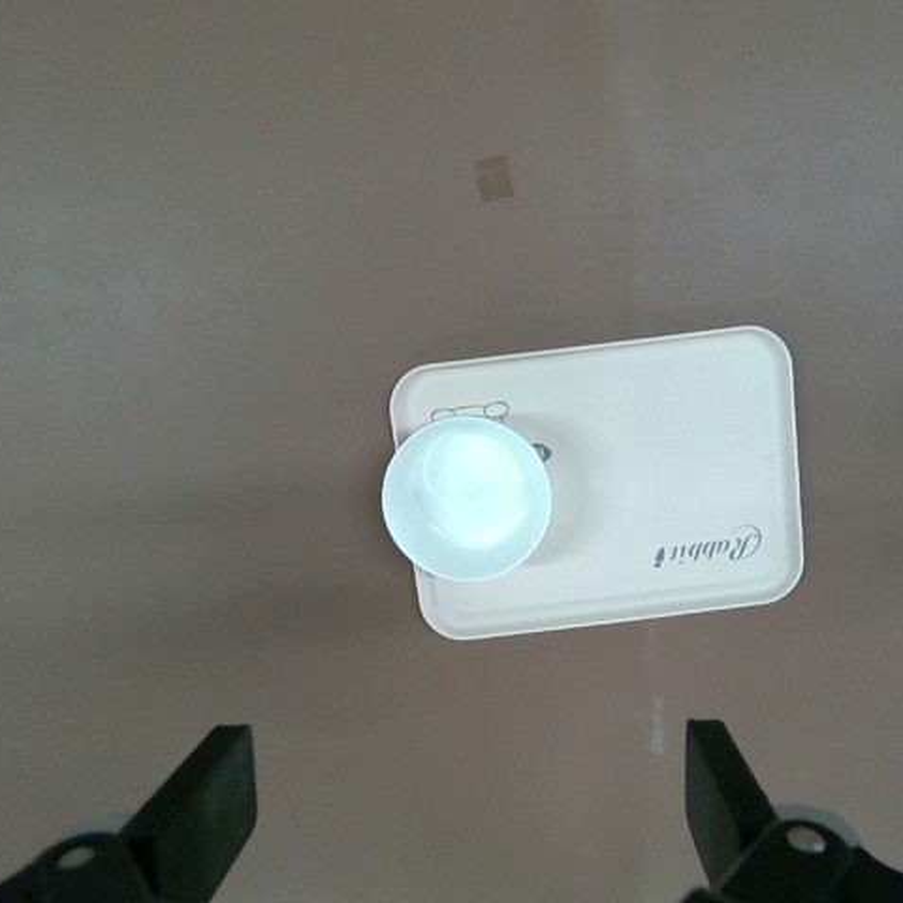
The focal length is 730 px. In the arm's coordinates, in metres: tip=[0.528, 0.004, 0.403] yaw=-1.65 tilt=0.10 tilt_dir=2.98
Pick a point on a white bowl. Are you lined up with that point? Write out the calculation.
White bowl: pixel (465, 480)
Going straight down, the gripper lands at: (509, 451)
Gap right in the image ≈ -0.034 m
Gap up in the image ≈ -0.026 m
Image right, in the arm's axes = (cos(yaw), sin(yaw)) = (cos(-1.65), sin(-1.65)) = (-0.079, -0.997)
Image up, in the arm's axes = (-sin(yaw), cos(yaw)) = (0.997, -0.079)
Move = gap right × image right + gap up × image up = -0.034 × (-0.079, -0.997) + (-0.026) × (0.997, -0.079) = (-0.023, 0.036) m
Goal = tip + move = (0.528, 0.004) + (-0.023, 0.036) = (0.505, 0.040) m
Length of the move = √((-0.023)² + 0.036²) = 0.043 m
Lined up (within 0.02 m)? 0.043 ≥ 0.02, so no
